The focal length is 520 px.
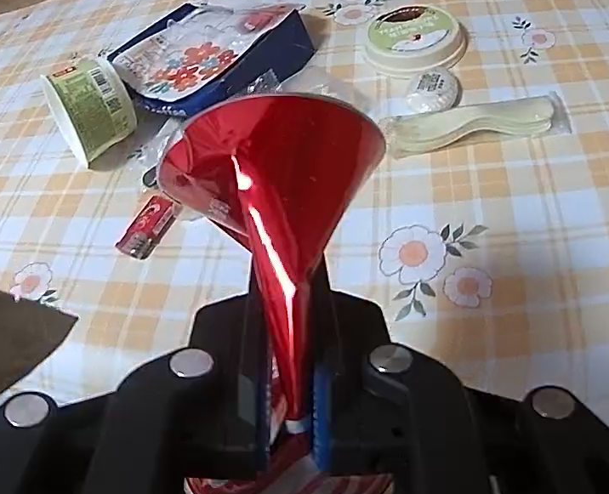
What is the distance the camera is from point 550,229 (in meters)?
0.28

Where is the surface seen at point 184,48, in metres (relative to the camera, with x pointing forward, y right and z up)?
(0.423, -0.104, 0.170)

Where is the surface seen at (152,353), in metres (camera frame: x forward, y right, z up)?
(0.299, -0.088, -0.066)

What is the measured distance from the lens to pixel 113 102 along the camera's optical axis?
0.38 meters

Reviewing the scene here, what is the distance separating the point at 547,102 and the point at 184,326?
0.28 metres

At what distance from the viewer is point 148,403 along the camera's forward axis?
0.07 meters

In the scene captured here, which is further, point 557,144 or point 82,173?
point 82,173

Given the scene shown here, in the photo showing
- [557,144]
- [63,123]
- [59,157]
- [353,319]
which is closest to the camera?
[353,319]

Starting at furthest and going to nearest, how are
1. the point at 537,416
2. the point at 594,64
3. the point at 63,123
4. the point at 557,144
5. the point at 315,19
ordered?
the point at 315,19, the point at 63,123, the point at 594,64, the point at 557,144, the point at 537,416

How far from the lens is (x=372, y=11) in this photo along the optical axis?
45.8cm

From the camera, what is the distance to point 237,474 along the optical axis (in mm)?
73

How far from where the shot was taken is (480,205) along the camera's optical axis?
308 mm

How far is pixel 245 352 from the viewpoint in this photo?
88mm

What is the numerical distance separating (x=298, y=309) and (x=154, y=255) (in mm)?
276

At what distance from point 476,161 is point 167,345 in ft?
0.73

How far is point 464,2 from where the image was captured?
43.5 centimetres

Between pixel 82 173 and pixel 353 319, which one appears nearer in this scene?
pixel 353 319

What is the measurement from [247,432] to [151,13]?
60.4 centimetres

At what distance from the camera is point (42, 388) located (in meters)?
0.32

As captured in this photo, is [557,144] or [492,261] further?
[557,144]

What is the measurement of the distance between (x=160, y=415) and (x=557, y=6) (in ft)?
1.57

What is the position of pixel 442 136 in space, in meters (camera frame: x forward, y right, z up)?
(0.333, 0.092, 0.071)

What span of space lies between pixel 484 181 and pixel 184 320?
0.20m
